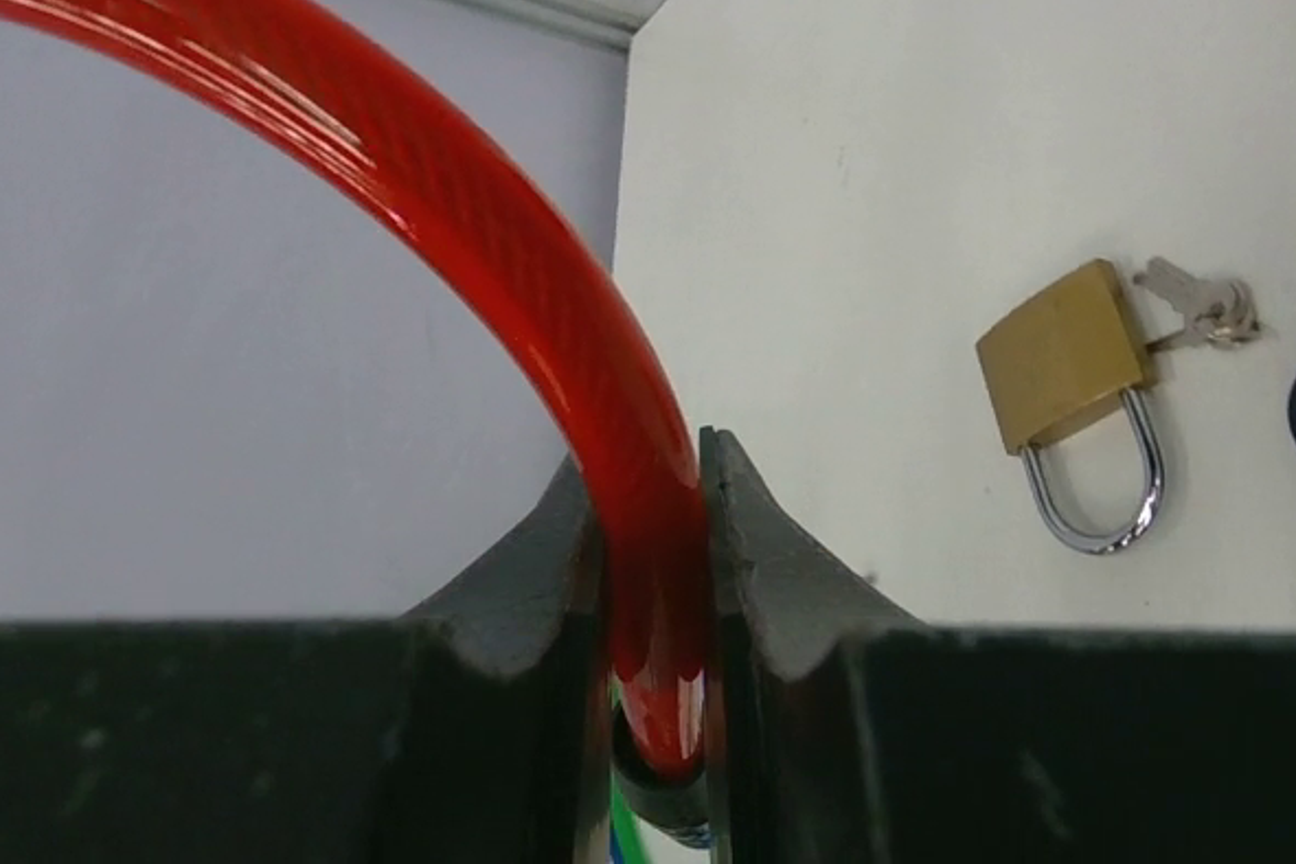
How long is the small brass padlock seen at (x=1066, y=360) from one end to the other, in centimetres? Tell me briefly.
Around 9.6 cm, longest side.
To grasp the small brass padlock seen at (x=1066, y=360), what opening width is needed, in centimetres? Tell me briefly.
About 5.5 cm across.
Quick check: how far is the small brass padlock seen at (x=1066, y=360) from the small silver key seen at (x=1213, y=303), in centimetres? Tell me briefly.
5.3 cm
